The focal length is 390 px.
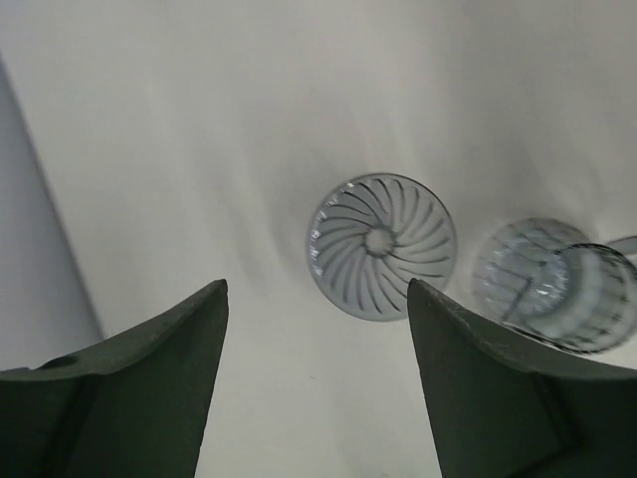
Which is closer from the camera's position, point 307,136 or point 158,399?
point 158,399

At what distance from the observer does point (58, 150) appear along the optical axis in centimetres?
41.0

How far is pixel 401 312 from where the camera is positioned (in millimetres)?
289

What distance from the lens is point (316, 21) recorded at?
369 millimetres

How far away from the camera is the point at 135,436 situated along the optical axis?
0.08 m

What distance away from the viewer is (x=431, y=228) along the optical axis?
1.181 feet

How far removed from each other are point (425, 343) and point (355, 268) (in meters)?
0.21

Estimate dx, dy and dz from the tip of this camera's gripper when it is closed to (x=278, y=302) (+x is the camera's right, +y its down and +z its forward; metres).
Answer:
(-0.040, 0.047, 0.233)

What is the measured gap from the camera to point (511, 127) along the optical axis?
34.8 cm

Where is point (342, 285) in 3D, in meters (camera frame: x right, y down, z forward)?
(0.017, 0.038, 0.304)

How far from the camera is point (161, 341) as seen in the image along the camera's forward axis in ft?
0.29

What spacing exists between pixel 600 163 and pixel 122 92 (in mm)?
462

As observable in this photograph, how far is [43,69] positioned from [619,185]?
576mm

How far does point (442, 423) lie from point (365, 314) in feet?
0.60

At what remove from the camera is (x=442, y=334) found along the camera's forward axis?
0.350 feet

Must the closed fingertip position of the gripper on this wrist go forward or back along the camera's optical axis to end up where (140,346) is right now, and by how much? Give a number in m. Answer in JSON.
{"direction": "back", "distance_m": 0.064}

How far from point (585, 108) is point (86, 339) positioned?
554 mm

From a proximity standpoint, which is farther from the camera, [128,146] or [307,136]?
[128,146]

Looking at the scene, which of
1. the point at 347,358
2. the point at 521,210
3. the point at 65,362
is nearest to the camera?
the point at 65,362

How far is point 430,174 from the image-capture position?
35.9 cm

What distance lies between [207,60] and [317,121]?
127mm

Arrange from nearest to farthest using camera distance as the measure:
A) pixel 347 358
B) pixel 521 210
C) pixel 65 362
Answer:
pixel 65 362 < pixel 521 210 < pixel 347 358

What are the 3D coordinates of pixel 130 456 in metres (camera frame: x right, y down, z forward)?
(-0.037, 0.043, 0.074)

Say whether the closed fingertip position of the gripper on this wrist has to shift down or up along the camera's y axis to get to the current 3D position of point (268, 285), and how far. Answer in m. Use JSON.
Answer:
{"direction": "down", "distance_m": 0.031}

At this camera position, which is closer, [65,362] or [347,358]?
[65,362]

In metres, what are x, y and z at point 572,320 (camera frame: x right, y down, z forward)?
(0.226, 0.076, 0.343)

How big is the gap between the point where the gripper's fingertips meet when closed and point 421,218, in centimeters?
23.5
